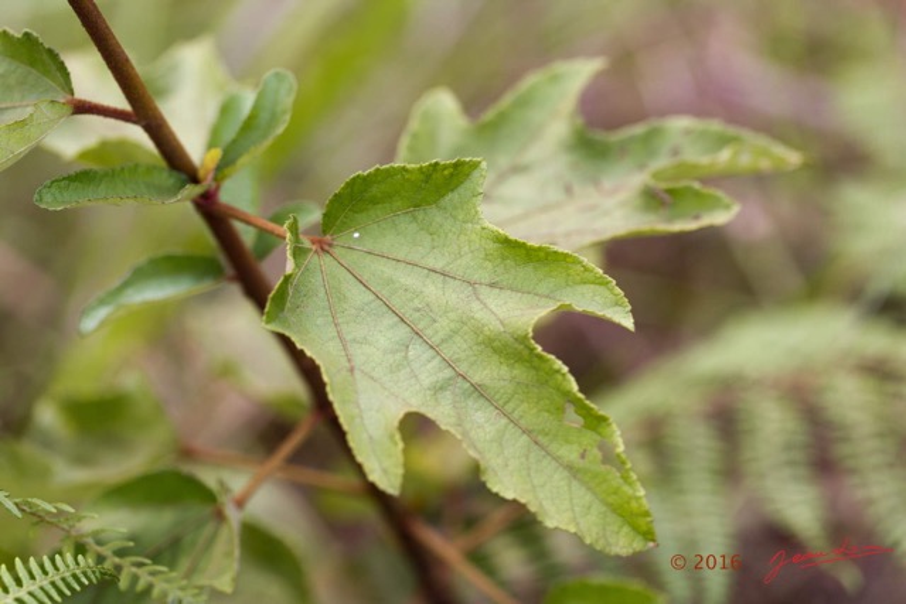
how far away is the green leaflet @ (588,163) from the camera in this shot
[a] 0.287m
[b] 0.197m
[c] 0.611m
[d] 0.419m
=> a
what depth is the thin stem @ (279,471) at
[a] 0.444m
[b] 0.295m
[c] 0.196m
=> b
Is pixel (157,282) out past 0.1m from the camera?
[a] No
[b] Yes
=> b
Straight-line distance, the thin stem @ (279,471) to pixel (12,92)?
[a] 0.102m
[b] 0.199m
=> a
